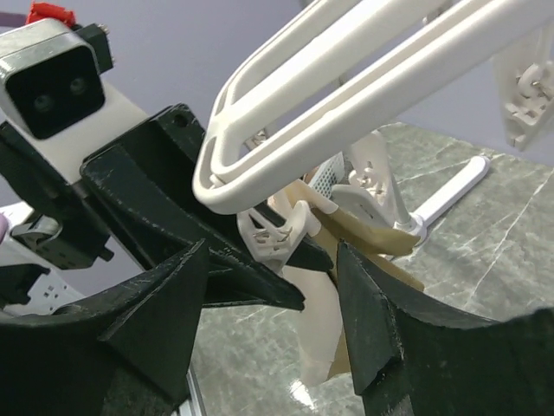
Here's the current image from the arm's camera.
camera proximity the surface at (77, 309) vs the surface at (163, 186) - The surface at (77, 309)
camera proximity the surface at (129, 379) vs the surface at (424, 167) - The surface at (129, 379)
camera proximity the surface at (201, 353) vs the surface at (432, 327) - The surface at (432, 327)
